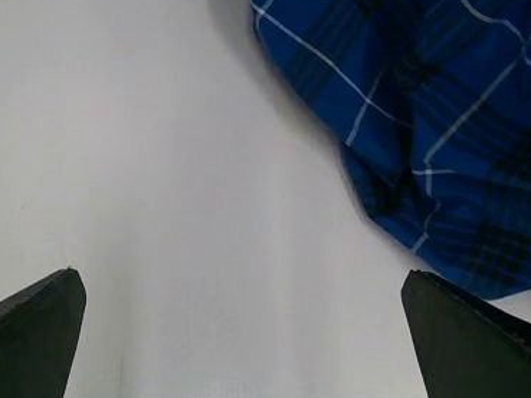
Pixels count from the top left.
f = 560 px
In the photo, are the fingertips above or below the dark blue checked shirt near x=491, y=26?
In the photo, the fingertips are below the dark blue checked shirt near x=491, y=26.
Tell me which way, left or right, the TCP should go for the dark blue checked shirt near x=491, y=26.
Pretty sure it's right.
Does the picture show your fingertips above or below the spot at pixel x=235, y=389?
The fingertips appear above the spot at pixel x=235, y=389 in the picture.
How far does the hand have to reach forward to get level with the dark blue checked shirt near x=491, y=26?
Estimated 232 millimetres.
